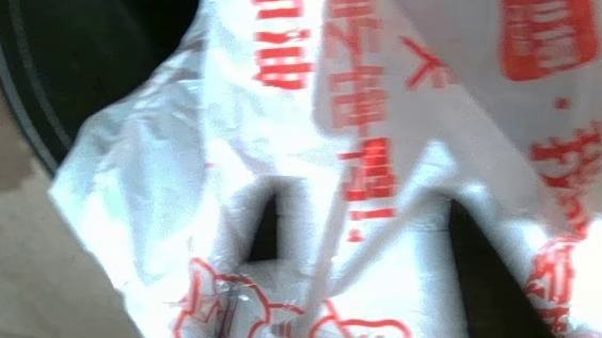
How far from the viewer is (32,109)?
0.341 m

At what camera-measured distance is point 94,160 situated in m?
0.328

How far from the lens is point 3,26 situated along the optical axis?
322mm

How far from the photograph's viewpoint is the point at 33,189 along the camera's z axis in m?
0.756

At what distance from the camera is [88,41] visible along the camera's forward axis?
14.93 inches

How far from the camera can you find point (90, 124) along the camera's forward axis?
0.343 m

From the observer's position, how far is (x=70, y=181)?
1.085 feet
